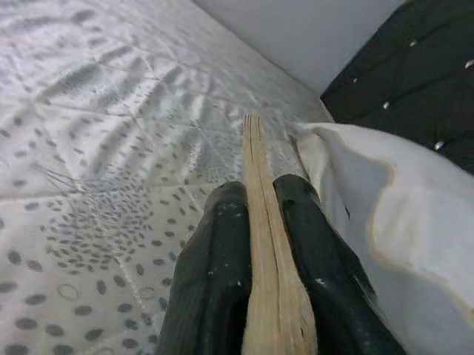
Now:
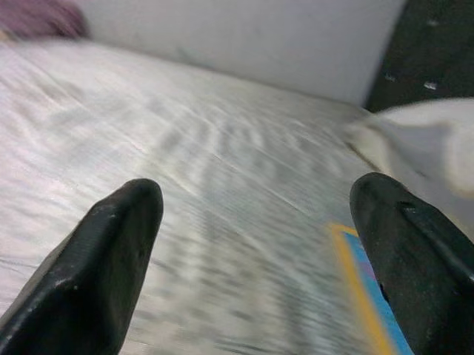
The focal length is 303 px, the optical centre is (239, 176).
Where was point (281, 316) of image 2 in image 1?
out of view
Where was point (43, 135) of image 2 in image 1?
out of view
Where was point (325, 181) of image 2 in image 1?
hidden
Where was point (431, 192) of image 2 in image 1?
[347, 233]
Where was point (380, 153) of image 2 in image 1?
[317, 165]
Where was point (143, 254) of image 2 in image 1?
on the gripper
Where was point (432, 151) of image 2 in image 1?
[365, 192]
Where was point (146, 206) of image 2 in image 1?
on the gripper
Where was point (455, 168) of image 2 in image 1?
[379, 223]
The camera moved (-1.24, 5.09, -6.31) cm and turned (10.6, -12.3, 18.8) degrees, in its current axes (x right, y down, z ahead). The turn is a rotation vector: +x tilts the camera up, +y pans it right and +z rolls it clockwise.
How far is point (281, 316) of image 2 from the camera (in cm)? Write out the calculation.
In image 1: out of view, so can't triangulate
Depth by eye ~ 18.1 cm
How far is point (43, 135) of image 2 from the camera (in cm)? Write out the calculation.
In image 1: out of view, so can't triangulate
Depth by eye ~ 31.9 cm
